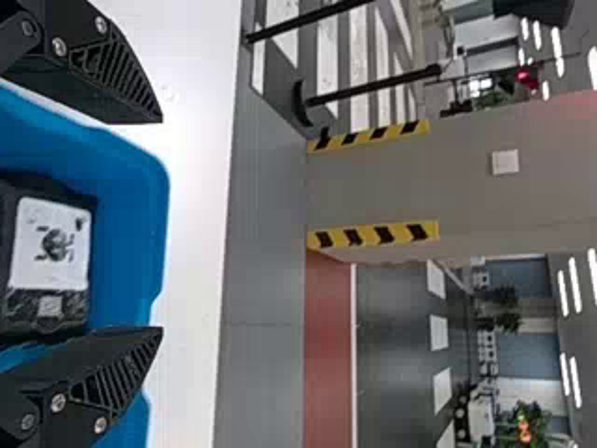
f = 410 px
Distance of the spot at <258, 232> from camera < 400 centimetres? yes
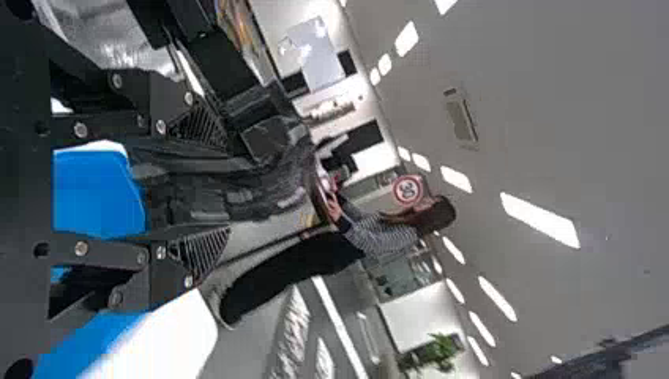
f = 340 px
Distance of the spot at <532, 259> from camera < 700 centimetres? yes
